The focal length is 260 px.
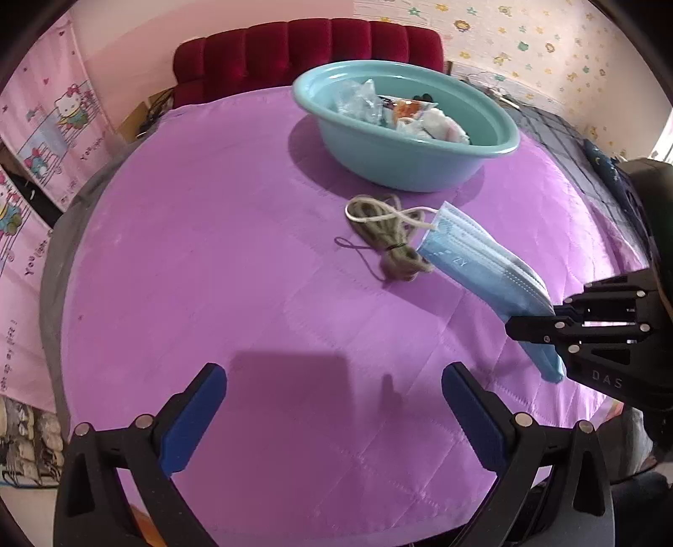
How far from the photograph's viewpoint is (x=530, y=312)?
0.14 metres

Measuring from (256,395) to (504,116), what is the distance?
0.40 meters

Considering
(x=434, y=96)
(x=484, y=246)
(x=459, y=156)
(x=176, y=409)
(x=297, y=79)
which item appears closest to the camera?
(x=176, y=409)

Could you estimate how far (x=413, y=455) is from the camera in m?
0.16

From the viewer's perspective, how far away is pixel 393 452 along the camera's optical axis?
15.8 cm

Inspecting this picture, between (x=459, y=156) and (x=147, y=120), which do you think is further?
(x=147, y=120)

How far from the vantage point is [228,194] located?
25.7 cm

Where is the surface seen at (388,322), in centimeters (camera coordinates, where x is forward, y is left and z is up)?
(20.1, -4.4, -2.4)

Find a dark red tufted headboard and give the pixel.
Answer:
(307, 55)

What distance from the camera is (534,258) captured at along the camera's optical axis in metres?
0.23

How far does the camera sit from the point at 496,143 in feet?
0.73

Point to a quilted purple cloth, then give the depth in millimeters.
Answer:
(210,253), 225 millimeters

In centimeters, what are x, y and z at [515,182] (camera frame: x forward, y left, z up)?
(27.8, -25.9, 15.6)

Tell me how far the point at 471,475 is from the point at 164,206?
41.0 centimetres

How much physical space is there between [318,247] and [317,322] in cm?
6.9

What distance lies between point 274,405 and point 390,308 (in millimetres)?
117

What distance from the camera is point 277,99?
36.2cm

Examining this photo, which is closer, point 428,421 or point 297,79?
point 428,421

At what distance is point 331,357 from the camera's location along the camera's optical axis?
0.19 metres
